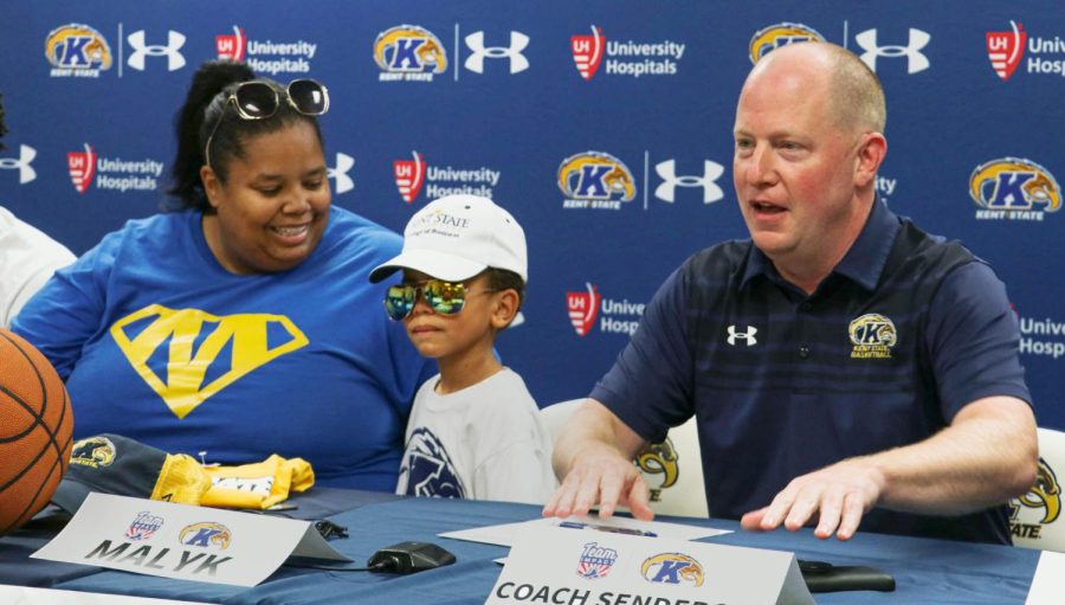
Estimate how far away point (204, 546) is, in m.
2.748
